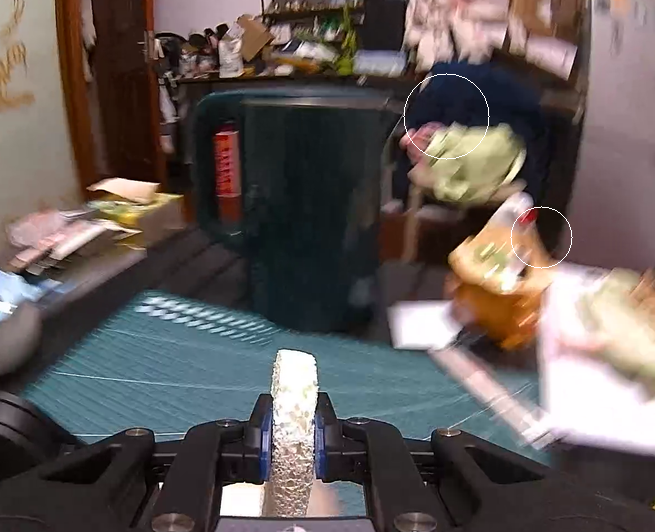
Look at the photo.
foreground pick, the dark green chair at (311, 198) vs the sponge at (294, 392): sponge
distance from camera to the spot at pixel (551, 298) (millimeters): 423
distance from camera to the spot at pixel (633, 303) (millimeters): 386
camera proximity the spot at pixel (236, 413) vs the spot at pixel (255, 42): spot at pixel (236, 413)
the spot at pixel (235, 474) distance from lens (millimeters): 83
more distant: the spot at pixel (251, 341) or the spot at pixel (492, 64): spot at pixel (492, 64)
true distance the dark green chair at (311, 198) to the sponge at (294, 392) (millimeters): 254
